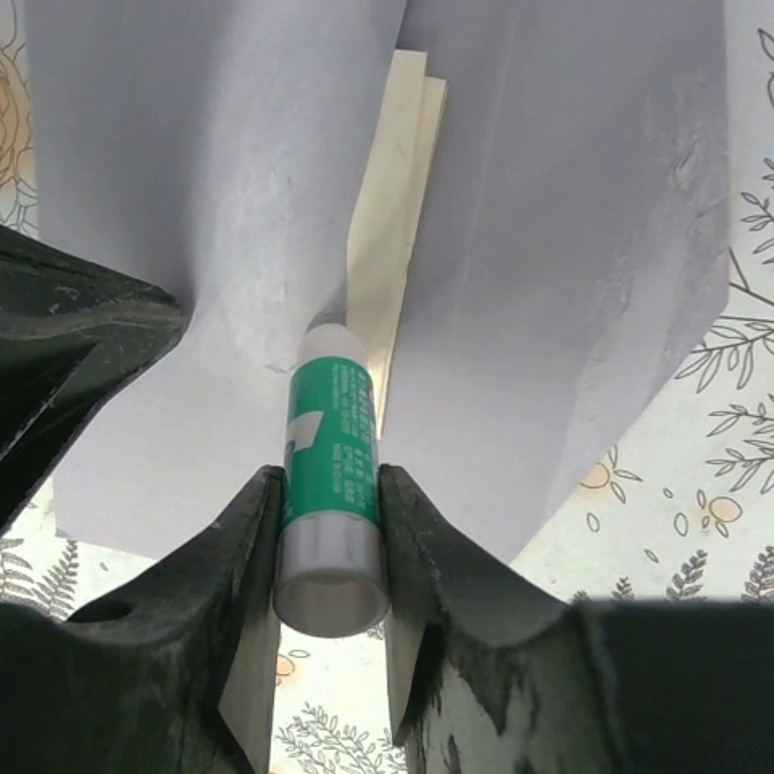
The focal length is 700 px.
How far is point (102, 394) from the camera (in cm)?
16.4
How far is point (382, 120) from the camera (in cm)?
15.5
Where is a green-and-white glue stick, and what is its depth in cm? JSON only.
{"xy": [331, 436], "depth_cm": 13.7}
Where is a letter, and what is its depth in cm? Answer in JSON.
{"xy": [395, 212], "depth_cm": 16.2}
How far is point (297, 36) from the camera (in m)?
0.151
